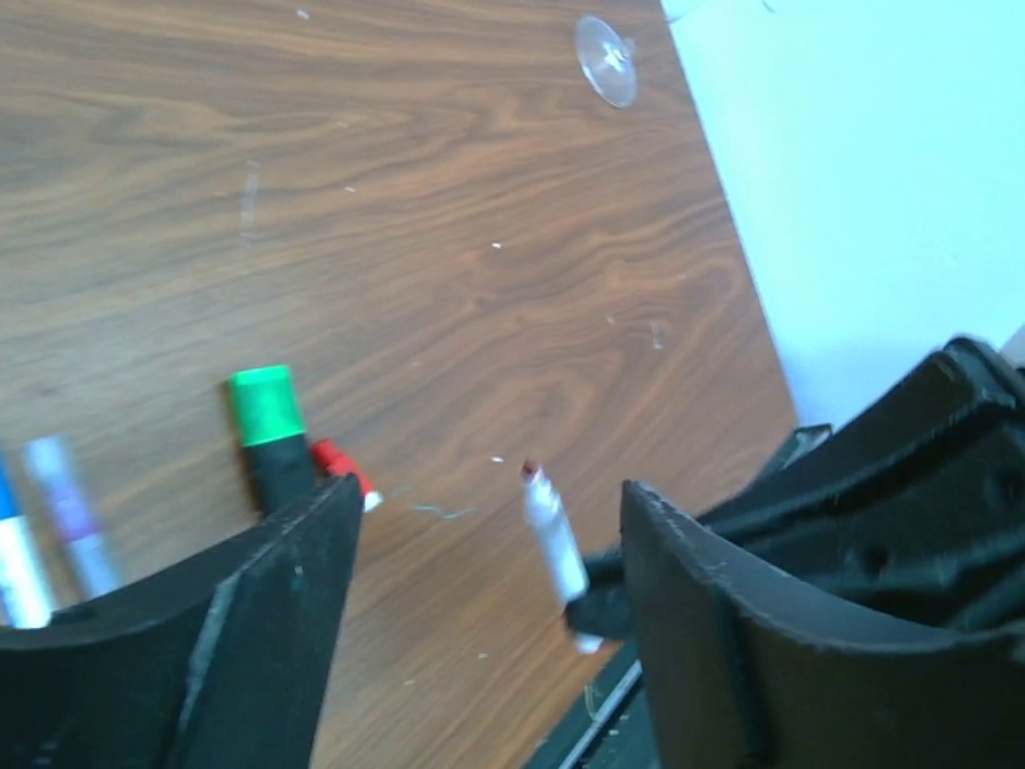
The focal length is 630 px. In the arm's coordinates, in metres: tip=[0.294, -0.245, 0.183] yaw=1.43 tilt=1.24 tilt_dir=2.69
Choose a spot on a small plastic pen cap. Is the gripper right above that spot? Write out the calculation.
Small plastic pen cap: pixel (268, 415)
Going straight down, the gripper lands at: (234, 525)
Error right in the image ≈ 0.003 m
Error up in the image ≈ 0.046 m
Image right, in the arm's axes = (cos(yaw), sin(yaw)) = (cos(1.43), sin(1.43)) = (0.140, 0.990)
Image up, in the arm's axes = (-sin(yaw), cos(yaw)) = (-0.990, 0.140)
Move = error right * image right + error up * image up = 0.003 * (0.140, 0.990) + 0.046 * (-0.990, 0.140) = (-0.045, 0.009) m
New position = tip + move = (0.294, -0.245) + (-0.045, 0.009) = (0.249, -0.236) m
Length of the move = sqrt((-0.045)^2 + 0.009^2) = 0.046 m
Lined up (within 0.02 m)? 0.046 >= 0.02, so no
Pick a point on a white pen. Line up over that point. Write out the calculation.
White pen: pixel (542, 503)
Going straight down, the gripper lands at: (234, 525)
Error right in the image ≈ 0.014 m
Error up in the image ≈ -0.002 m
Image right, in the arm's axes = (cos(yaw), sin(yaw)) = (cos(1.43), sin(1.43)) = (0.140, 0.990)
Image up, in the arm's axes = (-sin(yaw), cos(yaw)) = (-0.990, 0.140)
Move = error right * image right + error up * image up = 0.014 * (0.140, 0.990) + (-0.002) * (-0.990, 0.140) = (0.004, 0.014) m
New position = tip + move = (0.294, -0.245) + (0.004, 0.014) = (0.298, -0.231) m
Length of the move = sqrt(0.004^2 + 0.014^2) = 0.015 m
Lined up already (within 0.02 m)? 0.015 < 0.02, so yes
